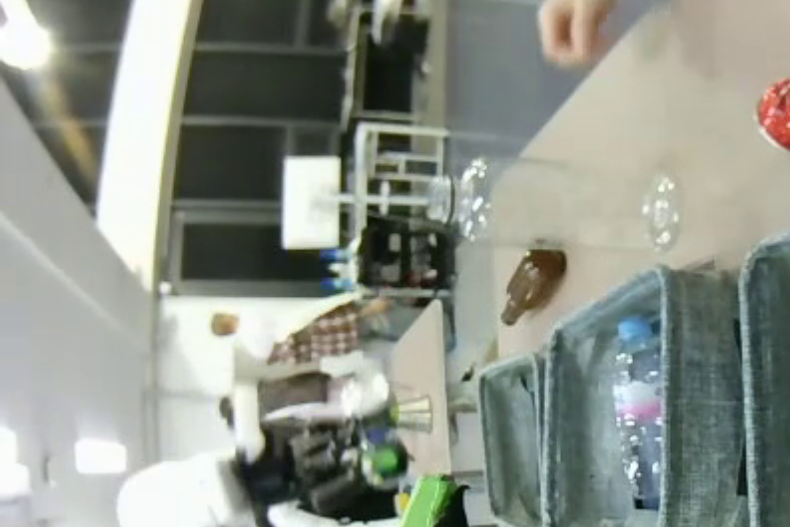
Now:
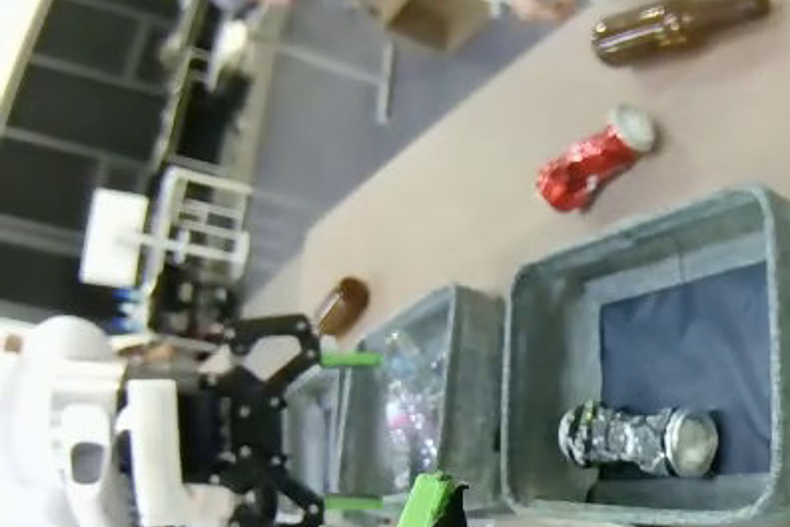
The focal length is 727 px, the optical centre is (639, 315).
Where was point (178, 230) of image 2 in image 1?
[377, 183]
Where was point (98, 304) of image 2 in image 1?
[306, 267]
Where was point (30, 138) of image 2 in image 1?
[209, 121]
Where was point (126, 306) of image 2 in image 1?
[334, 265]
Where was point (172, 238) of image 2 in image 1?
[372, 192]
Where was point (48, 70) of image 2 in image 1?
[216, 55]
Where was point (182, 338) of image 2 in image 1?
[396, 288]
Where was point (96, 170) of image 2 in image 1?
[284, 139]
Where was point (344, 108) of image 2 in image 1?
[527, 36]
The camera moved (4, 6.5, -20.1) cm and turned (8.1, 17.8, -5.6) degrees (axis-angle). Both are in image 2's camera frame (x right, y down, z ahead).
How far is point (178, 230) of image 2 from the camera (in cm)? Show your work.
Match in image 1: (377, 183)
Lens distortion: too large to triangulate
Estimated depth ≈ 469.8 cm
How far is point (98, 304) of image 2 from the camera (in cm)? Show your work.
Match in image 1: (306, 267)
Lens distortion: too large to triangulate
Estimated depth ≈ 456.0 cm
